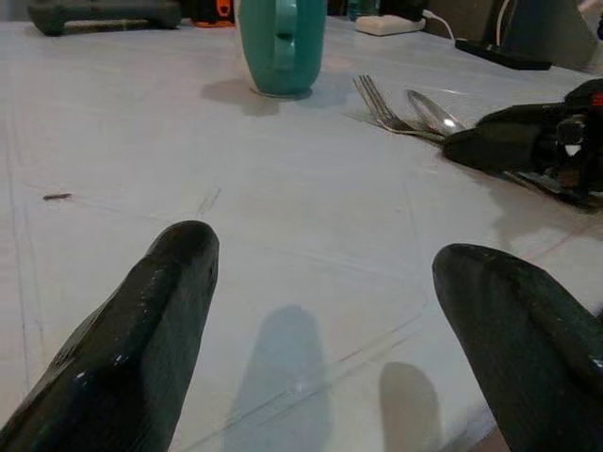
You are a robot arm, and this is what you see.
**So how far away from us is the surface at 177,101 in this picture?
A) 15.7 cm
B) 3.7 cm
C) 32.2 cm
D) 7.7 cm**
C) 32.2 cm

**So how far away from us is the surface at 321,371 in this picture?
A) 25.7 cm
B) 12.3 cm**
B) 12.3 cm

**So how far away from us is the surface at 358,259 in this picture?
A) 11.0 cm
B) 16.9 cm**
B) 16.9 cm

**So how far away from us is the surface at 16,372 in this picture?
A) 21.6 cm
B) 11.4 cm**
B) 11.4 cm

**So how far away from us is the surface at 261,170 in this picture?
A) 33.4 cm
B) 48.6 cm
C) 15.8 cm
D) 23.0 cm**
D) 23.0 cm

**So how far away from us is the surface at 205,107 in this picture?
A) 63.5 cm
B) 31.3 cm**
B) 31.3 cm

